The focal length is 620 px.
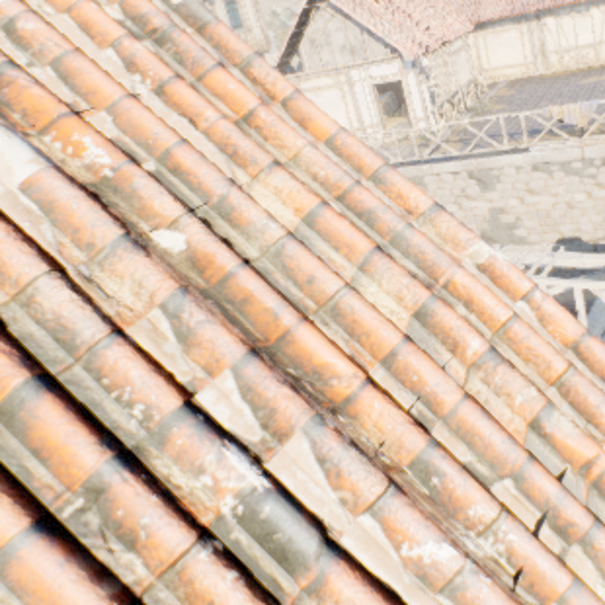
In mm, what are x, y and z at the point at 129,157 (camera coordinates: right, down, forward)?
(-465, -416, 1826)

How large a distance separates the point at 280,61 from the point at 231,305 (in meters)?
22.5

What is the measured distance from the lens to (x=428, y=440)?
5.19ft

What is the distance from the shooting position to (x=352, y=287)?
179 cm

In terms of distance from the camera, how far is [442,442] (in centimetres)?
166

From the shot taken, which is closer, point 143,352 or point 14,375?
point 14,375

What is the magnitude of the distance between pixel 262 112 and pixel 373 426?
3.61ft

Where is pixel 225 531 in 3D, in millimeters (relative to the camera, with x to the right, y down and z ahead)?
(-134, 438, 1373)

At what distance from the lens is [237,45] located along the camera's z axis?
2261 millimetres

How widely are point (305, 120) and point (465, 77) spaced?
24.7 m

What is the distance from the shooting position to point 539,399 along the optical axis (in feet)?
5.67

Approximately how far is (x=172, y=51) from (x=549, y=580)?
1.95 metres

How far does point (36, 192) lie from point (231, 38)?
0.99 meters

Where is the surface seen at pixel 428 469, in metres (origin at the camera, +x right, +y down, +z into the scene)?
(0.31, 0.40, 1.56)

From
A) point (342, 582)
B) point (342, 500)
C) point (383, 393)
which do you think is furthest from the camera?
point (383, 393)

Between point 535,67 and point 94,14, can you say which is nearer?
point 94,14

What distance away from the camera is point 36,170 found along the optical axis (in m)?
1.67

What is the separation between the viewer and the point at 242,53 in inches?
88.7

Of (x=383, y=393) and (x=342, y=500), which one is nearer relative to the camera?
(x=342, y=500)

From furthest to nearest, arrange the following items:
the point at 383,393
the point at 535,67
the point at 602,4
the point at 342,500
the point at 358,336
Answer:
the point at 535,67 > the point at 602,4 > the point at 358,336 > the point at 383,393 > the point at 342,500

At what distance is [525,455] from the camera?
1639 millimetres

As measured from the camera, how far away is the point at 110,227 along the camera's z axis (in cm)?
163

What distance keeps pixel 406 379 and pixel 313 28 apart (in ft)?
74.2
